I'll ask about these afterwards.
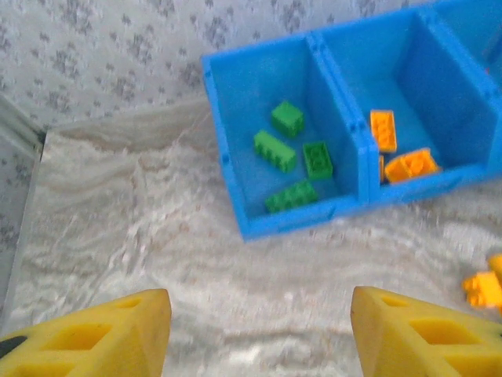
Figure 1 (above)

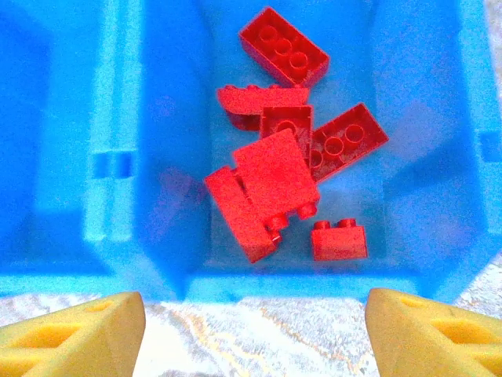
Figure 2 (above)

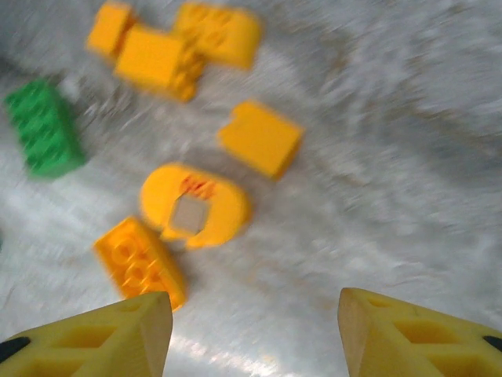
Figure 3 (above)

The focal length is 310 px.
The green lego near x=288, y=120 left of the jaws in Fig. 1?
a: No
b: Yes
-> a
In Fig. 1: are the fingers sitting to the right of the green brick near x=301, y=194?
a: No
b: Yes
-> a
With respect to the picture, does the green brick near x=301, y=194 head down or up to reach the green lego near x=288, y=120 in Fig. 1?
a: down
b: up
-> b
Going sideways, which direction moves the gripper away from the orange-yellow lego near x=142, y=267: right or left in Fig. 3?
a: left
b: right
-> b
